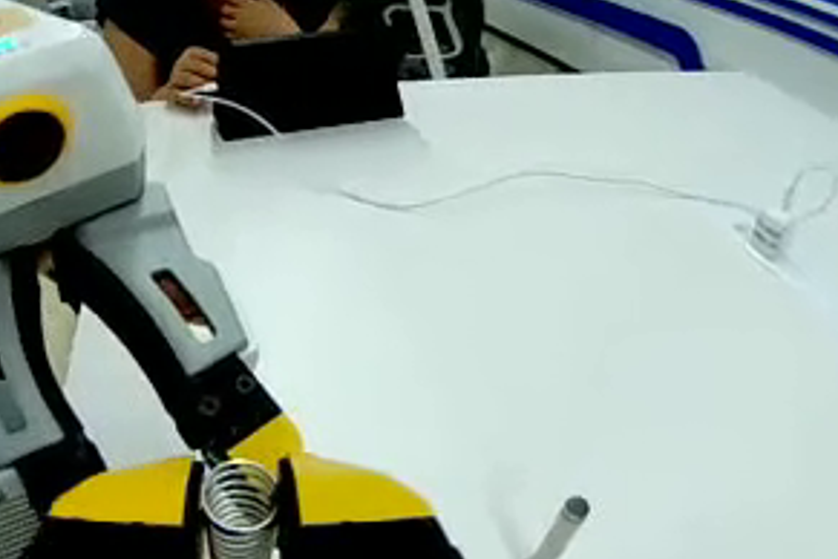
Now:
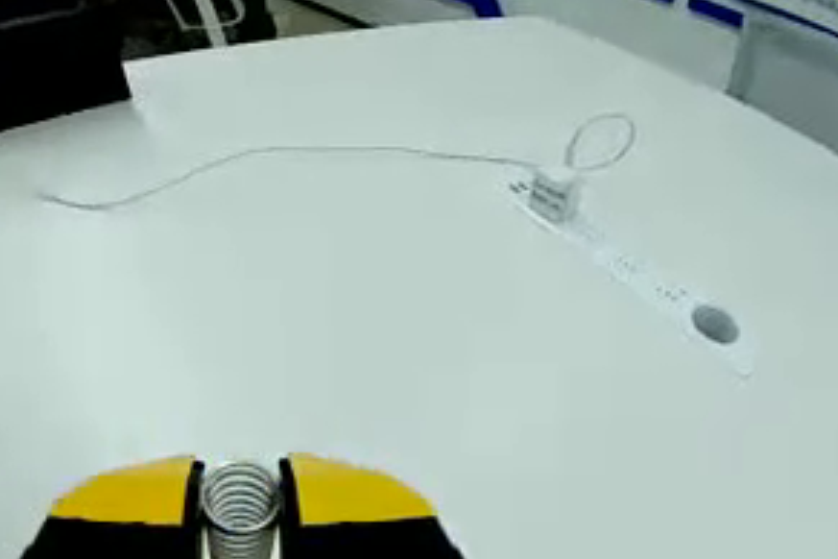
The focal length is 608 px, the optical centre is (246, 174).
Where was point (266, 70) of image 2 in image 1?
[524, 101]
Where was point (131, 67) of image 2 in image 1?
[403, 87]
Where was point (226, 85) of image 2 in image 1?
[489, 111]
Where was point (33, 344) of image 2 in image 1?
[358, 316]
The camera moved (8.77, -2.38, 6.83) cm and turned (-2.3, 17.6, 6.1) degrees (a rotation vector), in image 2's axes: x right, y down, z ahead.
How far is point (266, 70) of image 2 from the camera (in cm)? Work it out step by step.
Match in image 1: (524, 101)
Lens distortion: too large to triangulate
Depth ~ 75.4 cm
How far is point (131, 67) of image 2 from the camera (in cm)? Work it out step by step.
Match in image 1: (403, 87)
Lens distortion: small
Without the rotation = (403, 87) rotated by (2.3, -17.6, -6.1) degrees = (202, 59)
Disparity in x = 202 - 131 = 71 px
Pixels from centre = 202 - 246 = -44 px
Depth = (focal length * move right - pixels from centre * move ahead) / disparity = (608 * 8.77 - (-44) * 6.83) / 71 = (5332.16 - (-300.52)) / 71 = 5632.68 / 71 = 79.3 cm
